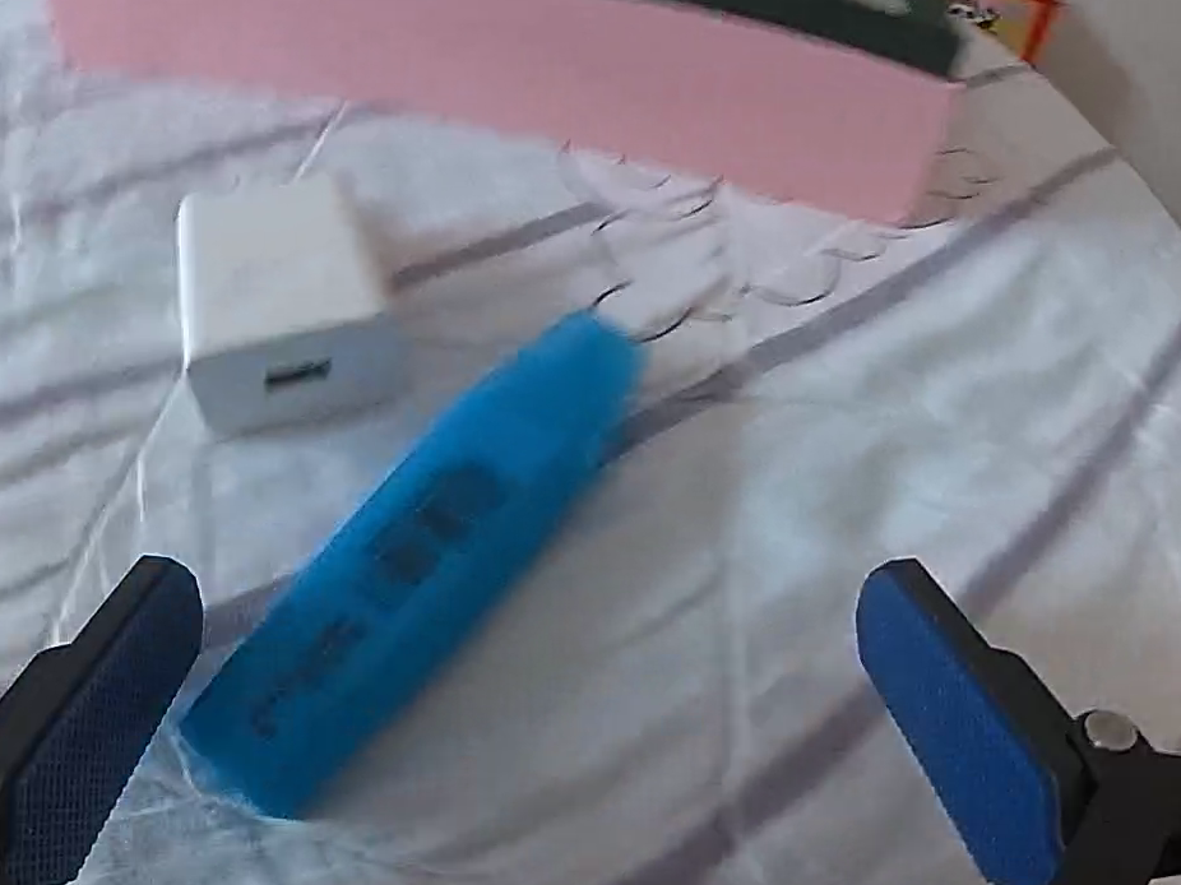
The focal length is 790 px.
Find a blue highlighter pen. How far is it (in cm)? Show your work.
Pixel: (418, 569)
Opposite edges: (357, 507), (483, 621)
Span in pixels = √((483 − 357)² + (621 − 507)²) = 170 px
True span ≈ 2.5 cm
Depth = focal length × true span ÷ span in pixels = 790 × 2.5 ÷ 170 = 11.6 cm
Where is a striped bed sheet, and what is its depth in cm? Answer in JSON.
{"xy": [667, 747], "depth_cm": 10.5}
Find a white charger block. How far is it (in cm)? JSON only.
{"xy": [285, 301], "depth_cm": 13.5}
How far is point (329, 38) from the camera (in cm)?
20.4
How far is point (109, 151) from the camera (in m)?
0.196
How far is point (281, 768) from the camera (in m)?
0.092
